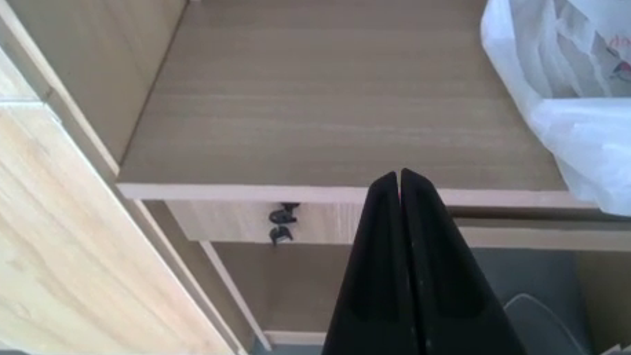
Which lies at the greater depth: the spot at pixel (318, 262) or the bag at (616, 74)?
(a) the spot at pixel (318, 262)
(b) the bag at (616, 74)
a
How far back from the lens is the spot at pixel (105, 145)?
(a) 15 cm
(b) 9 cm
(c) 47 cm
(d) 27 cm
c
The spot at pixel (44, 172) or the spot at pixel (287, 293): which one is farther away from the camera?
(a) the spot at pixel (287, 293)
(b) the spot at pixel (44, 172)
a
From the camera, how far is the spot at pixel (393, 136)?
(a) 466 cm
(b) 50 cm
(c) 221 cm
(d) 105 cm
b
